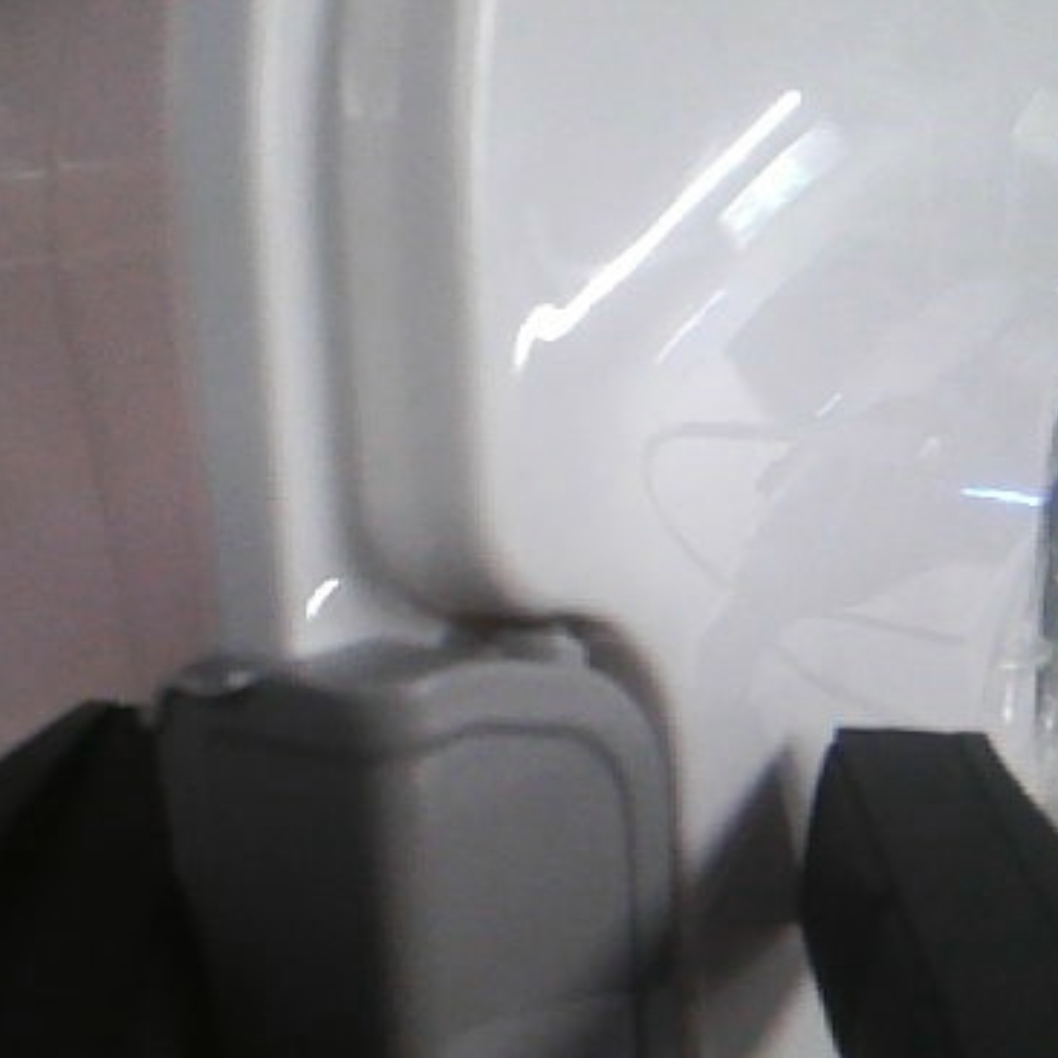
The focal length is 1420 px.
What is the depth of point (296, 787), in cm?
8.9
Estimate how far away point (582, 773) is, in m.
0.097
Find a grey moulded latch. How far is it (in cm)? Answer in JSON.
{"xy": [423, 833], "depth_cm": 8.5}
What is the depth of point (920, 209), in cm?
13.8
